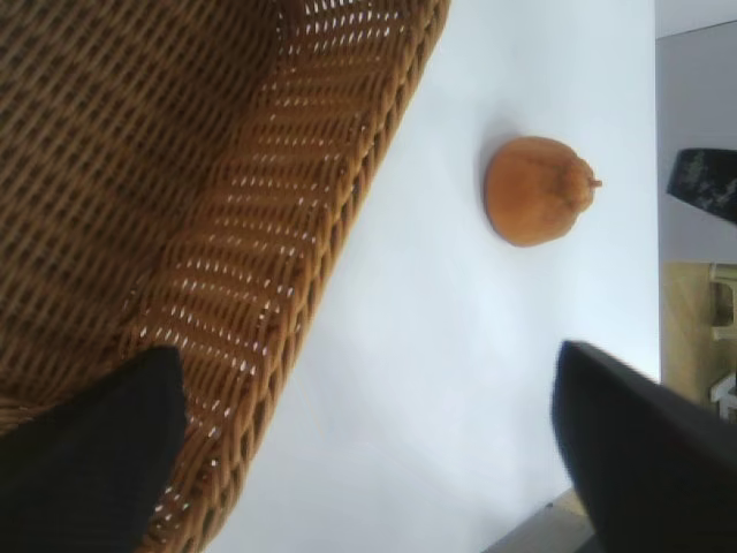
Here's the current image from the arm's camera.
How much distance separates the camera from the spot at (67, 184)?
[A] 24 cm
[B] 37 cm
A
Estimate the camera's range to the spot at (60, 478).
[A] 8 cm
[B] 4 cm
A
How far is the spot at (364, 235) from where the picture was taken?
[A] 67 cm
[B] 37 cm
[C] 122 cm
B
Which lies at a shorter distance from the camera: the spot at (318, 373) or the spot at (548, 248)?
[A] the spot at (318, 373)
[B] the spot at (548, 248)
A
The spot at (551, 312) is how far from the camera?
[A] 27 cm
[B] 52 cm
B
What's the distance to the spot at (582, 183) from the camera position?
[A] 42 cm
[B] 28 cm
A
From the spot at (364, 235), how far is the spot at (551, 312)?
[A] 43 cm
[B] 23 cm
B
